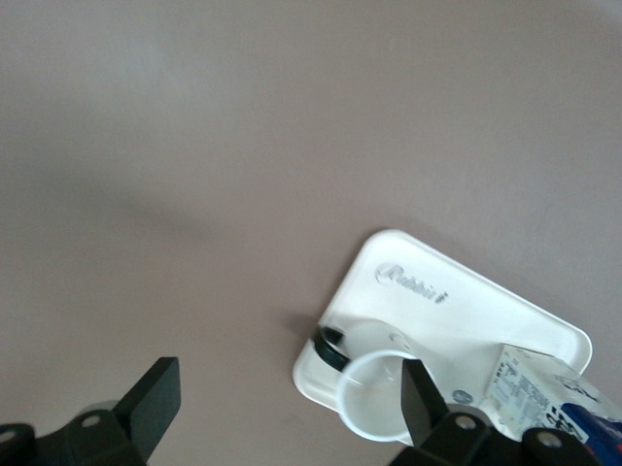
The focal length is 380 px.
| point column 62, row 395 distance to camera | 0.43 m |
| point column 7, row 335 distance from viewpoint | 0.42 m |
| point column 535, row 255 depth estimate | 0.42 m |
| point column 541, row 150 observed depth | 0.41 m |
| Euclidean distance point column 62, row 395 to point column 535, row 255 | 0.56 m |
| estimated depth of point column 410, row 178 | 0.41 m |
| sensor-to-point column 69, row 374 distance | 0.43 m |
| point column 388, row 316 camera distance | 0.43 m |
